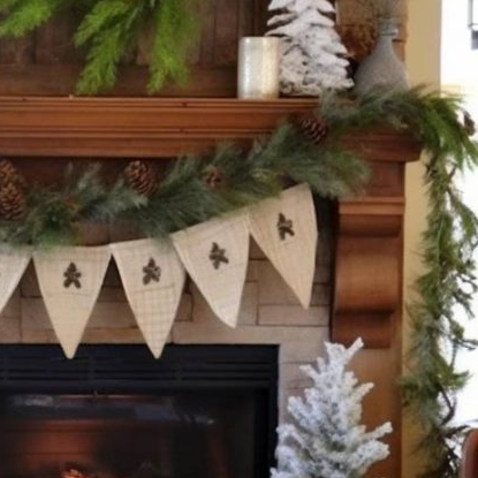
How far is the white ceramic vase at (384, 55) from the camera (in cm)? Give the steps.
Edge pixels: (381, 19), (381, 91)
True span ≈ 19.4 cm
Apparent span = 91 − 19 = 72 px
Focal length ≈ 1650 px
Depth = focal length × true span / apparent span = 1650 × 19.4 / 72 = 444.6 cm
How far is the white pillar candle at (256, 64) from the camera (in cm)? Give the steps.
Edge pixels: (258, 36), (258, 100)
True span ≈ 17.2 cm
Apparent span = 100 − 36 = 64 px
Depth = focal length × true span / apparent span = 1650 × 17.2 / 64 = 443.4 cm
